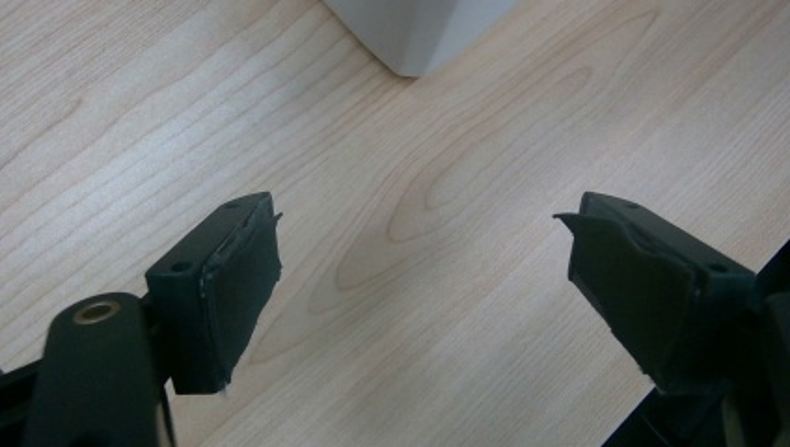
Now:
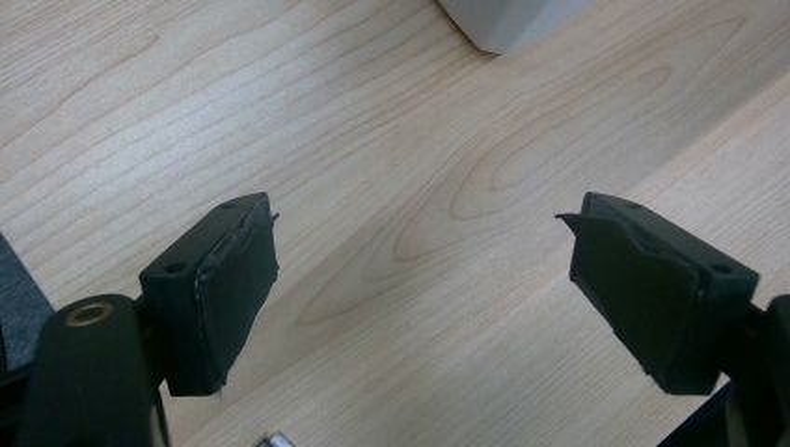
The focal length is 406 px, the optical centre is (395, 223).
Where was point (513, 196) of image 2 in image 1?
[447, 213]
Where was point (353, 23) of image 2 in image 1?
[272, 63]
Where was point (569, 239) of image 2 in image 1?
[506, 248]
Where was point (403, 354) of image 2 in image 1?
[356, 379]
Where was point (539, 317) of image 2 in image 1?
[485, 327]
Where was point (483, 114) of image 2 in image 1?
[410, 137]
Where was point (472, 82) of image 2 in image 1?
[396, 107]
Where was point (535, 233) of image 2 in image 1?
[473, 246]
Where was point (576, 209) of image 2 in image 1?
[511, 218]
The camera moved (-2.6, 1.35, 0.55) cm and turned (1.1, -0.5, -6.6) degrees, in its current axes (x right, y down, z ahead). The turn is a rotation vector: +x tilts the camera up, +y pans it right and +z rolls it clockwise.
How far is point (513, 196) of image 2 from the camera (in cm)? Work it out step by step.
Same point in image 1: (447, 213)
Lens distortion: small
With the camera's turn undone = (447, 213) rotated by (-1.1, 0.5, 6.6) degrees = (451, 227)
Shift in x = 451 − 513 = -62 px
Pixels from centre = 451 − 395 = 56 px
Depth = (focal length × move right − pixels from centre × move ahead) / shift = (406 × (-2.6) − 56 × 0.55) / (-62) = (-1055.6 − 30.8) / (-62) = -1086.4 / (-62) = 17.5 cm
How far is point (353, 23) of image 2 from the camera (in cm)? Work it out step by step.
Same point in image 1: (272, 63)
Lens distortion: small
With the camera's turn undone = (272, 63) rotated by (-1.1, 0.5, 6.6) degrees = (295, 60)
Shift in x = 295 − 353 = -58 px
Pixels from centre = 295 − 395 = -100 px
Depth = (focal length × move right − pixels from centre × move ahead) / shift = (406 × (-2.6) − (-100) × 0.55) / (-58) = (-1055.6 − (-55)) / (-58) = -1000.6 / (-58) = 17.3 cm
